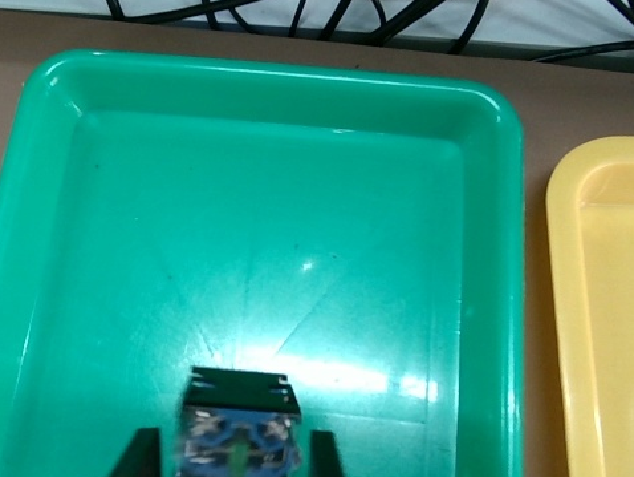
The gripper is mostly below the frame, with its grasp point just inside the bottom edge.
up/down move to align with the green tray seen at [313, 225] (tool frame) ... 7.2 cm up
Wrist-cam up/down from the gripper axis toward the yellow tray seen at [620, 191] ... up
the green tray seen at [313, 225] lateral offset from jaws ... 3.4 cm to the right
